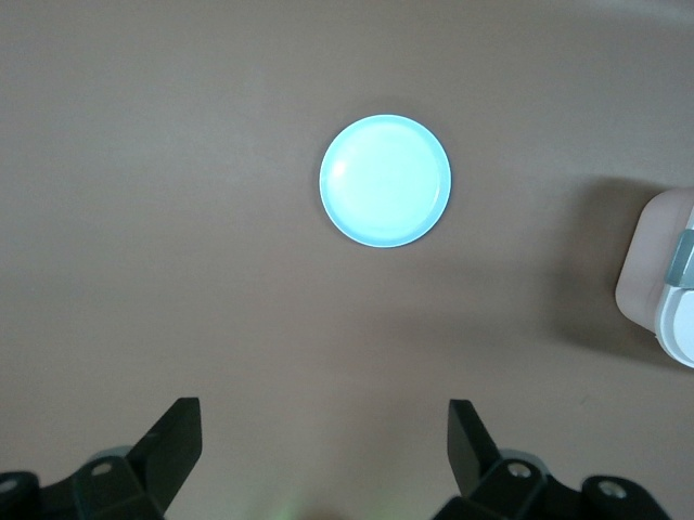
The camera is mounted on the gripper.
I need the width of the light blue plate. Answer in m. 0.185 metres or so.
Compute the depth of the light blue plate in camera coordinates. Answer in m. That's 0.604 metres.
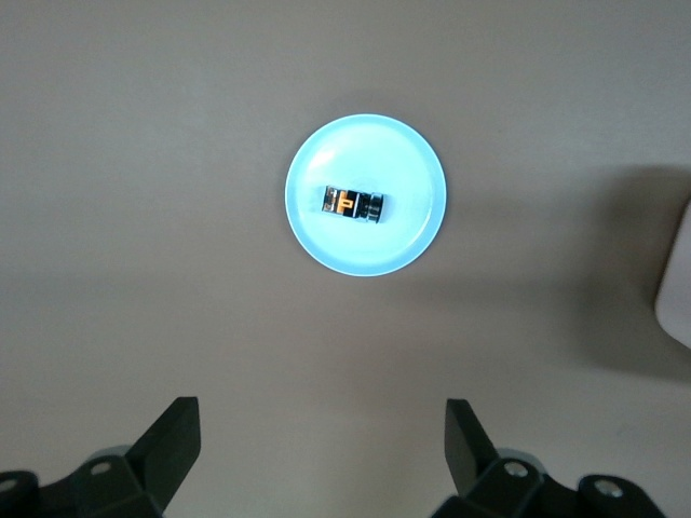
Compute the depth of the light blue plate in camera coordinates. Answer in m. That's 0.484 metres.
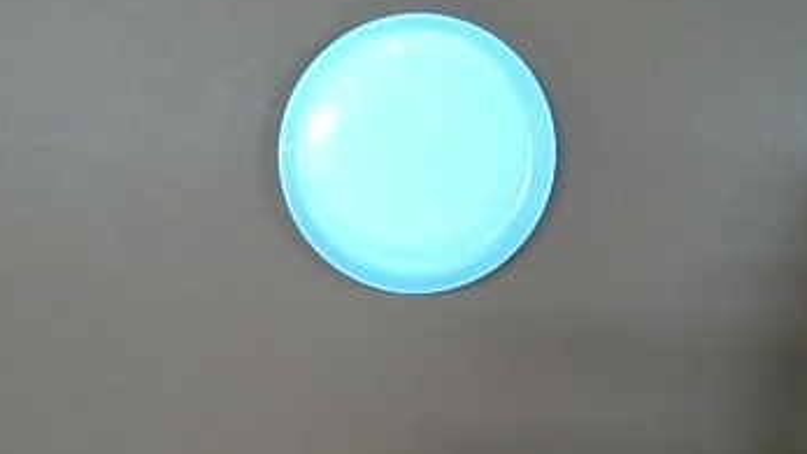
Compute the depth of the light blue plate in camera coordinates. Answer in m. That's 0.614 metres.
